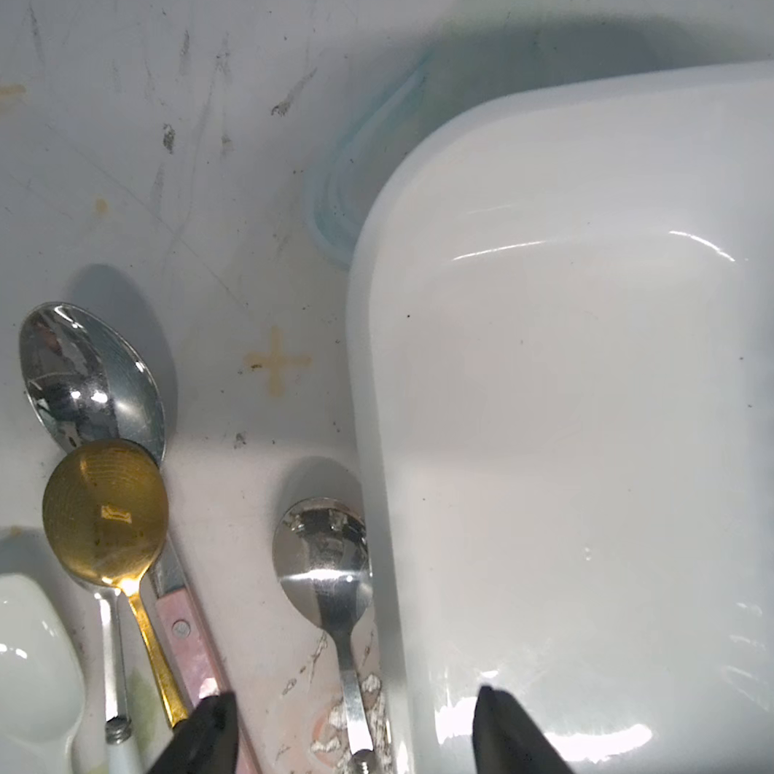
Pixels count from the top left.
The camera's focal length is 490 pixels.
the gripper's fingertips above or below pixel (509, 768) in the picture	above
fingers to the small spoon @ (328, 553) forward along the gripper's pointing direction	5.9 cm
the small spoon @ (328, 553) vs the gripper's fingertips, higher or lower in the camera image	higher
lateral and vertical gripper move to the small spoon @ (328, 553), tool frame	1.0 cm to the left, 2.1 cm down
